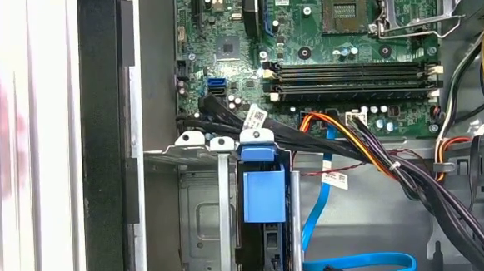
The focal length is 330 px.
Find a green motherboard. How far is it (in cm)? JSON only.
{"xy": [306, 42], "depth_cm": 30.8}
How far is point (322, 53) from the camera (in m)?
0.307
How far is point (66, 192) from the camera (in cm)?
33.2
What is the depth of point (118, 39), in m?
0.156
